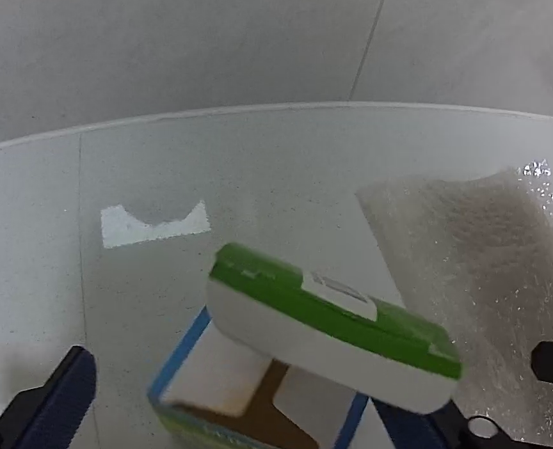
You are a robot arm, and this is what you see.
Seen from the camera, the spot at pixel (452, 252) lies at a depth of 22 cm.
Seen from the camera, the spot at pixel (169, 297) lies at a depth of 17 cm.
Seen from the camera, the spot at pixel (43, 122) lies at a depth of 21 cm.
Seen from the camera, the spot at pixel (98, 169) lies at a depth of 21 cm.
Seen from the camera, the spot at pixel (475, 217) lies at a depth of 24 cm.
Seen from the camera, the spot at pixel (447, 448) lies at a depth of 7 cm.
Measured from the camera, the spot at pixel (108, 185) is 20 cm away.
